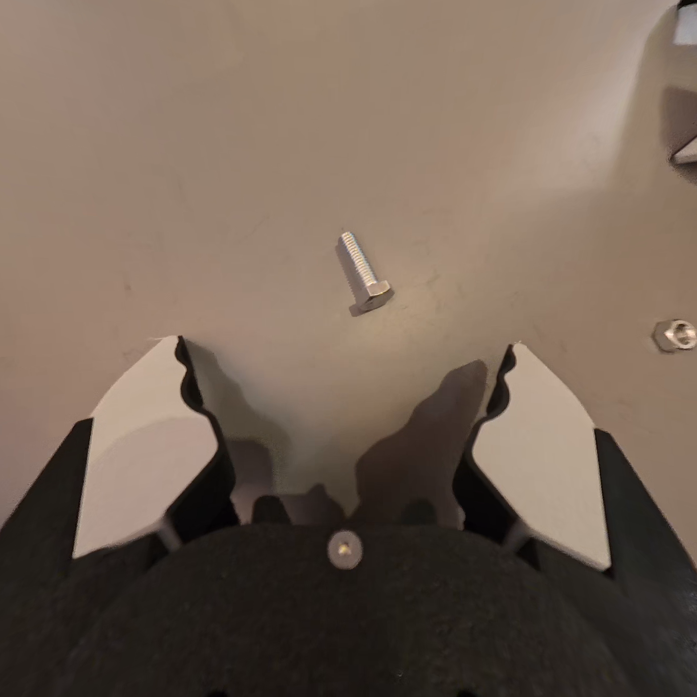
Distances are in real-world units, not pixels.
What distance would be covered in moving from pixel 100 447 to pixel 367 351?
4.05 inches

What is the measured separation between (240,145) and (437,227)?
0.110m

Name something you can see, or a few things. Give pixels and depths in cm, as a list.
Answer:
- silver hex bolt (361, 270): 14.0 cm
- silver nut (676, 335): 16.3 cm

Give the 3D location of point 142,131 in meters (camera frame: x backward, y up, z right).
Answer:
(-0.144, 0.107, -0.102)

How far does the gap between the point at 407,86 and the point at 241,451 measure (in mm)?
214

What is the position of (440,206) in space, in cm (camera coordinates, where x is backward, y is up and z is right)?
(-15.9, 7.7, 5.0)

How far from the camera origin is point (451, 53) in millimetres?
173

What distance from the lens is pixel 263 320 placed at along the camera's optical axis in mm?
139

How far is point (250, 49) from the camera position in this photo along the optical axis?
0.158 m

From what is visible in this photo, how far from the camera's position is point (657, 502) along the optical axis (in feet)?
0.493

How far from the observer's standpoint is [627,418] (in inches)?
6.10

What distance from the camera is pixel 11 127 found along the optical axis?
0.137 m

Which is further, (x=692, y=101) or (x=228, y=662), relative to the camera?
(x=692, y=101)

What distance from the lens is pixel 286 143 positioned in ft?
0.502

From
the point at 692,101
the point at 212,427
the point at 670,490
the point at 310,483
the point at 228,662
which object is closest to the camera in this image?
the point at 228,662

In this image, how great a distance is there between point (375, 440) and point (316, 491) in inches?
1.37

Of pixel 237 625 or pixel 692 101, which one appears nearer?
pixel 237 625

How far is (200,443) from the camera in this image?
0.234ft
